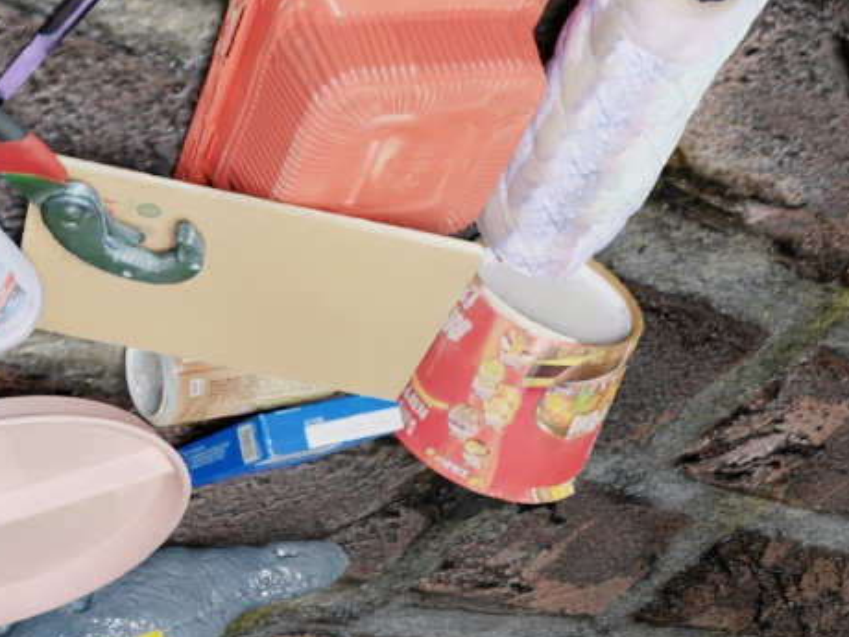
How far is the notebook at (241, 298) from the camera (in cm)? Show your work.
Opposite edges: (22, 234), (445, 322)
True size ≈ 20.9 cm
Size in pixels = √((445 - 22)² + (322 - 234)²) = 432 px
Focal length ≈ 1690 px
Distance = focal length · true size / size in pixels = 1690 · 20.9 / 432 = 81.8 cm
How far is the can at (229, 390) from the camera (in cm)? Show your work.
Opposite edges: (125, 350), (334, 394)
True size ≈ 11.7 cm
Size in pixels = √((334 - 125)² + (394 - 350)²) = 214 px
Distance = focal length · true size / size in pixels = 1690 · 11.7 / 214 = 92.4 cm
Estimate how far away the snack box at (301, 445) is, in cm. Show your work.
Opposite edges: (183, 461), (401, 412)
True size ≈ 13.0 cm
Size in pixels = √((401 - 183)² + (461 - 412)²) = 223 px
Distance = focal length · true size / size in pixels = 1690 · 13.0 / 223 = 98.5 cm
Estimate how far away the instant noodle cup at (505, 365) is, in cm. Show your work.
Opposite edges: (597, 262), (492, 498)
True size ≈ 15.0 cm
Size in pixels = √((597 - 492)² + (498 - 262)²) = 258 px
Distance = focal length · true size / size in pixels = 1690 · 15.0 / 258 = 98.3 cm
